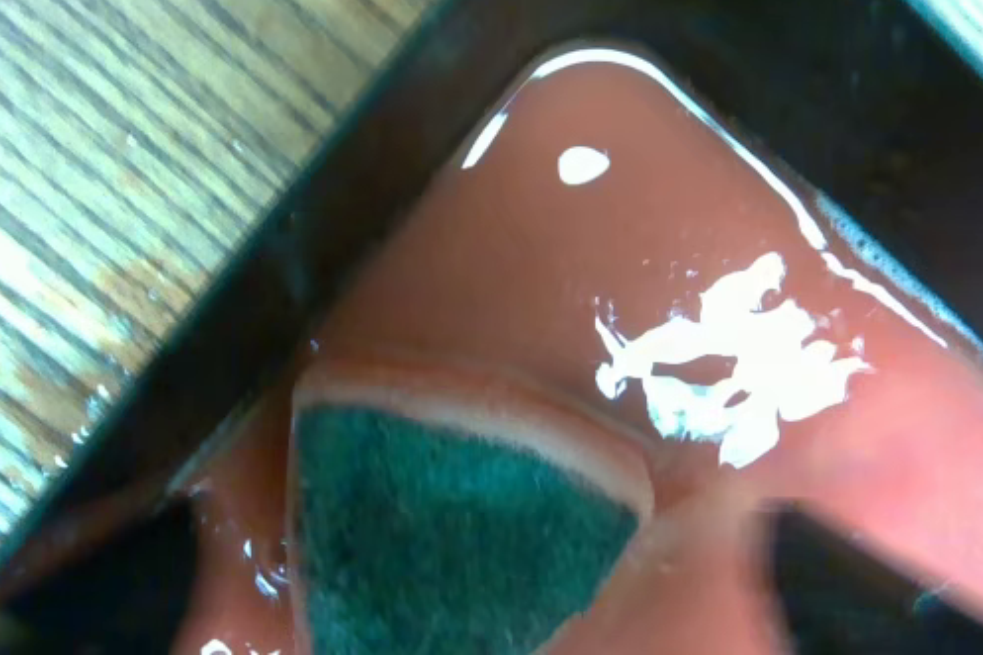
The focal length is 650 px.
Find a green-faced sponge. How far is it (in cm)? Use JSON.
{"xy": [447, 525], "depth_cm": 9.6}
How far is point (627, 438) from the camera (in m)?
0.110
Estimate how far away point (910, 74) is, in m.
0.110
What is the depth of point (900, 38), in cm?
10.9
